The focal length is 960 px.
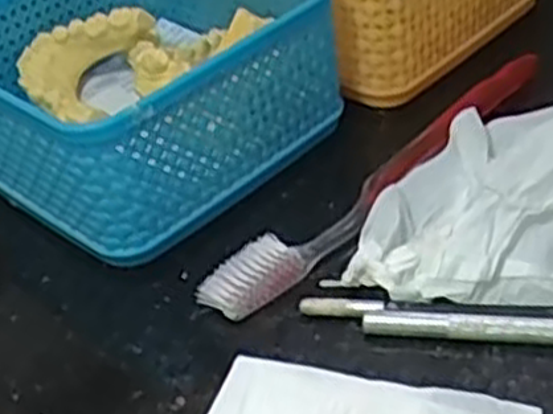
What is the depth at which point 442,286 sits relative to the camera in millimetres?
308

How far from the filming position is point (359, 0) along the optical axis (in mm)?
382

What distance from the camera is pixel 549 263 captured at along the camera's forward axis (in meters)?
0.31

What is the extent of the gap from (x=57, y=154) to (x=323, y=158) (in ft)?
0.39

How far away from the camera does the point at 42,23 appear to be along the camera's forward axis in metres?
0.42

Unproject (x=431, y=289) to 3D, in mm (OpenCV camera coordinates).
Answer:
(51, 27, 310)

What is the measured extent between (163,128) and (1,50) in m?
0.12

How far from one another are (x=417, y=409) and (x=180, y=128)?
0.13 m

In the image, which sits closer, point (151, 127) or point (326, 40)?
point (151, 127)

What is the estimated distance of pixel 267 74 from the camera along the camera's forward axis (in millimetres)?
359

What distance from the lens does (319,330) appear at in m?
0.32

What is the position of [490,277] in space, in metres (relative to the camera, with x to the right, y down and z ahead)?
(0.069, 0.023, 0.307)

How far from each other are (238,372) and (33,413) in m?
0.07

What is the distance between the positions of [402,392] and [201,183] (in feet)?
0.38

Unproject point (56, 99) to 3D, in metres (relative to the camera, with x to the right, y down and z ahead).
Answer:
(-0.093, -0.045, 0.407)

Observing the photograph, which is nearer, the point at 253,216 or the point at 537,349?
the point at 537,349

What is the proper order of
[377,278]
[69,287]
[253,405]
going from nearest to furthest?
[253,405] → [377,278] → [69,287]

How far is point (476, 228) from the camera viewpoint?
1.018ft

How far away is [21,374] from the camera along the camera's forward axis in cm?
31.7

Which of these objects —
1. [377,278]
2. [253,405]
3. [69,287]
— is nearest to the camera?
[253,405]

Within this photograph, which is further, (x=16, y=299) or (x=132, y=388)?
(x=16, y=299)

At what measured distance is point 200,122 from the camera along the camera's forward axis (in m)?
0.34

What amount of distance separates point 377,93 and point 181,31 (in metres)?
0.11
